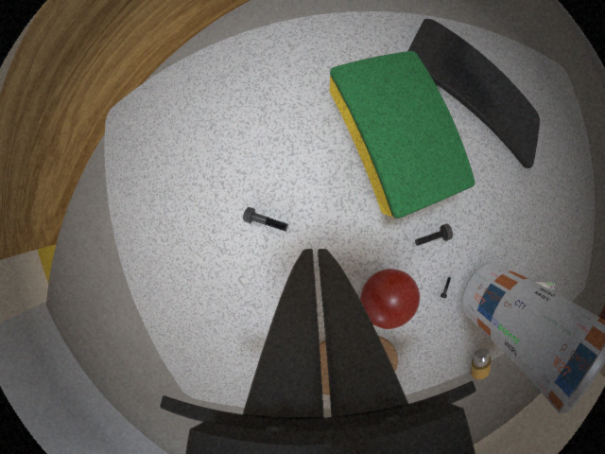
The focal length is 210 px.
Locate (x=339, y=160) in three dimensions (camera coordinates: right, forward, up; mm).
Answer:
(25, 135, 44)

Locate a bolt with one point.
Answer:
[445,288]

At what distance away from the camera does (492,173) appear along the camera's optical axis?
0.122 m

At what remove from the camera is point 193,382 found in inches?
7.26

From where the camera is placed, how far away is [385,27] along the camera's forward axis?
113 millimetres

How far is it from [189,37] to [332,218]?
43.5cm

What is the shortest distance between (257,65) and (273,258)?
14.9cm

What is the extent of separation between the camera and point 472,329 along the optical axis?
0.466ft

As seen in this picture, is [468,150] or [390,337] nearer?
[468,150]

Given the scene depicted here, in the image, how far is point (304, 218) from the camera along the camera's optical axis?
14.3 cm

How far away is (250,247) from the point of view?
5.90 inches

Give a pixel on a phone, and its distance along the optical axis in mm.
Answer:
(479, 88), 104 mm

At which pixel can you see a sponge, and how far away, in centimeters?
(401, 131), 10.0 centimeters

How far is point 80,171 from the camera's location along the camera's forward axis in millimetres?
310

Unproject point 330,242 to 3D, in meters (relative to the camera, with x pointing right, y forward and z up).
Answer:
(0.019, 0.144, -0.011)

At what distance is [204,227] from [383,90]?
0.504 ft

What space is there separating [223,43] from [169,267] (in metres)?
0.204

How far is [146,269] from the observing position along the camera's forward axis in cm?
16.5

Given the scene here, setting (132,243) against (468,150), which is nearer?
(468,150)

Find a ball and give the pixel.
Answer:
(390, 298)

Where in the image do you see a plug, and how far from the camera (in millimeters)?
[481,364], 126 millimeters

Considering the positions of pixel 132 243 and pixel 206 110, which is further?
pixel 132 243

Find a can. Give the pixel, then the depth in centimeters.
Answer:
[506,317], 8.1 centimeters
